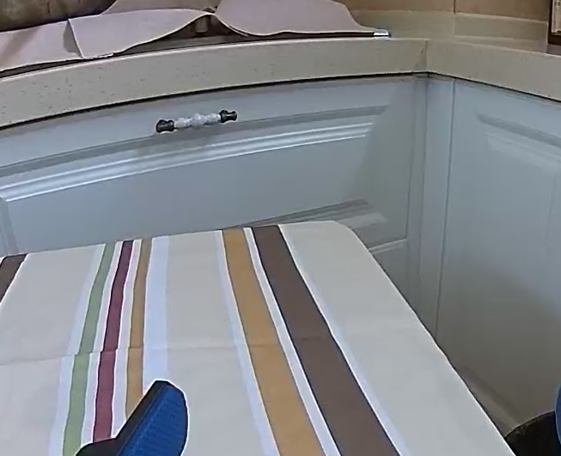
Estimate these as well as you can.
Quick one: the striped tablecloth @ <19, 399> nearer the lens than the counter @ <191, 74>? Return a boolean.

True

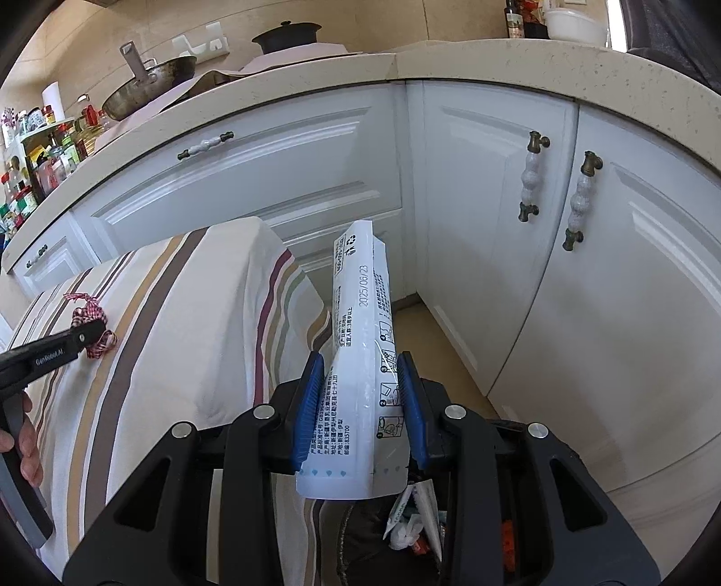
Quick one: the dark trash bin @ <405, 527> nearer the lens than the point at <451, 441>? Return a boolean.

False

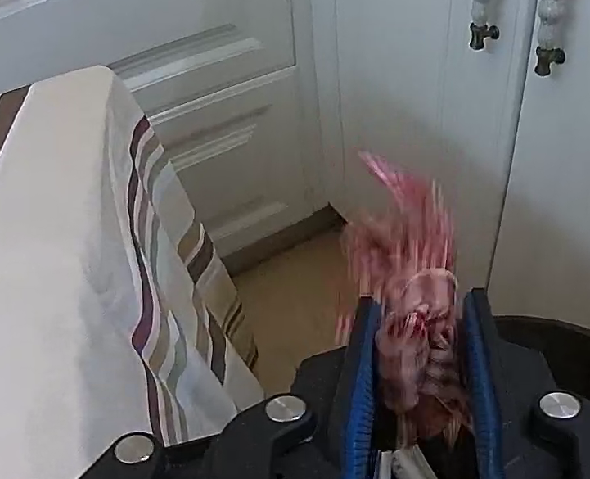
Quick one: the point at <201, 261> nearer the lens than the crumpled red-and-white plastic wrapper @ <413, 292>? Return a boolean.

False

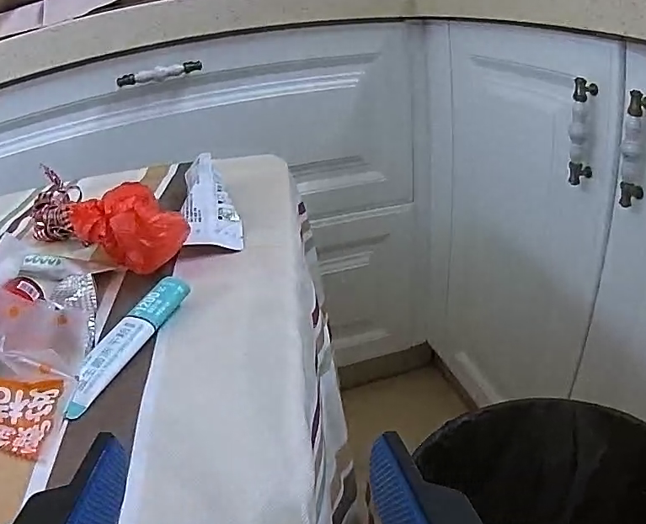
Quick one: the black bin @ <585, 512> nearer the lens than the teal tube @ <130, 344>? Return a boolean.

False

